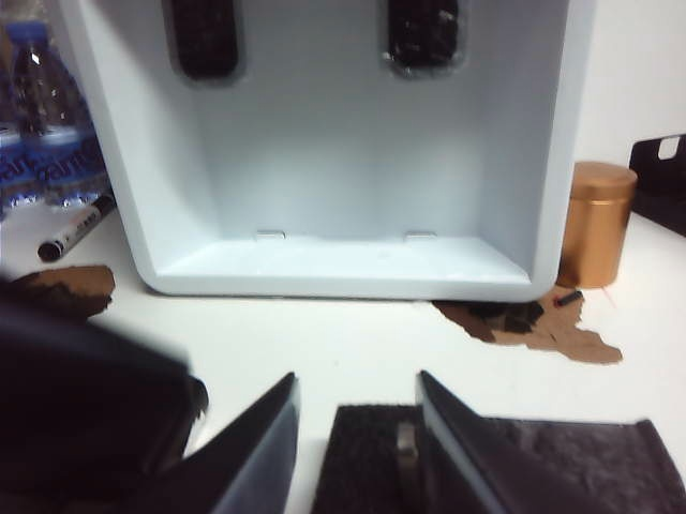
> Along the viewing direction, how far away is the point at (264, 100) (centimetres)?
27.2
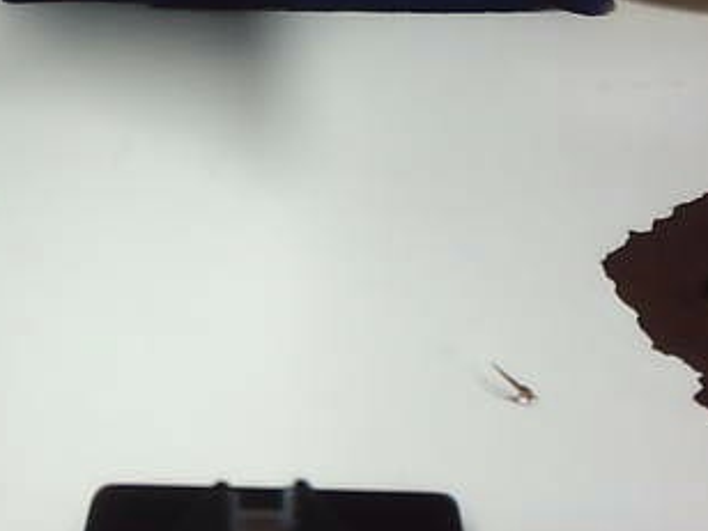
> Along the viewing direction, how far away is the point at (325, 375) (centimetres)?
20.5
